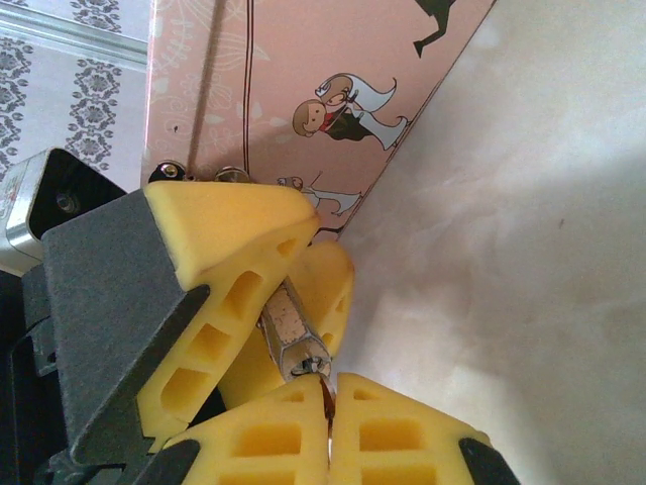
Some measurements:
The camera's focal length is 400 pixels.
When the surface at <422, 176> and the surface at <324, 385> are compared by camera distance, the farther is the surface at <422, 176>.
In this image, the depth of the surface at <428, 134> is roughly 5.1 inches.
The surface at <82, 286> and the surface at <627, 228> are 4.3 inches apart.
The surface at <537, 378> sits 3.4 inches from the camera.
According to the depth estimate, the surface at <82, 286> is 3.4 inches from the camera.
